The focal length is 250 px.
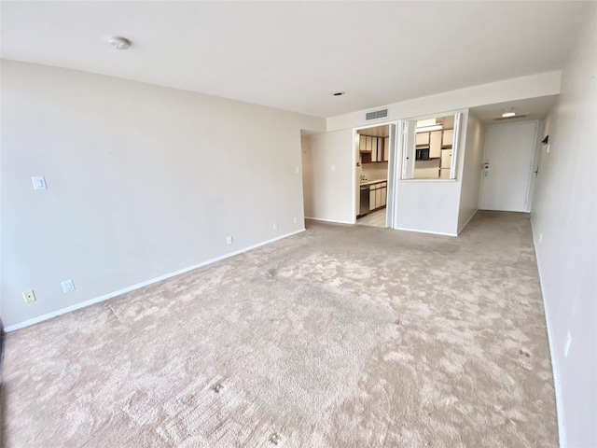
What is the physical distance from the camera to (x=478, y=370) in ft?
5.25

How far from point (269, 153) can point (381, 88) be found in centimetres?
199

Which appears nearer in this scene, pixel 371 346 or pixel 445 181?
pixel 371 346

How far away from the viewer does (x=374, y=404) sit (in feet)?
4.64

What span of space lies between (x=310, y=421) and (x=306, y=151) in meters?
5.59

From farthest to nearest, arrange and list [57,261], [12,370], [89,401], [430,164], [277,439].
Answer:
[430,164]
[57,261]
[12,370]
[89,401]
[277,439]

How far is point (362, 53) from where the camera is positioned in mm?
2441

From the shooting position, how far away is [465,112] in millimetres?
3975

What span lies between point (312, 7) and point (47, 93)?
247 centimetres

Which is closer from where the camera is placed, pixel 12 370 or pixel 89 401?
pixel 89 401

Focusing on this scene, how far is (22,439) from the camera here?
1.34 meters

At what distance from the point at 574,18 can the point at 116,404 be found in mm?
4276

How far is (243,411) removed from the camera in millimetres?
1423

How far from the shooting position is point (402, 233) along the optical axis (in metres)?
4.75

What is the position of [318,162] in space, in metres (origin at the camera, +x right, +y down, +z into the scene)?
(0.47, -1.44, 5.98)

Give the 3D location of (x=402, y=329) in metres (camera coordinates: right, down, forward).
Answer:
(0.83, 0.85, 2.02)

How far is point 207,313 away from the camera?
7.89 feet

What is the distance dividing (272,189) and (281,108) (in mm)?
1429

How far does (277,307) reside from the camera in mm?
2445

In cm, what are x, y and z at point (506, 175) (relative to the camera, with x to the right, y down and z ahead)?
(502, -116, 612)

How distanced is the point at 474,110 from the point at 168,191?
482 centimetres

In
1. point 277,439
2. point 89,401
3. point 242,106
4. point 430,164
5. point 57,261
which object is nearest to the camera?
point 277,439
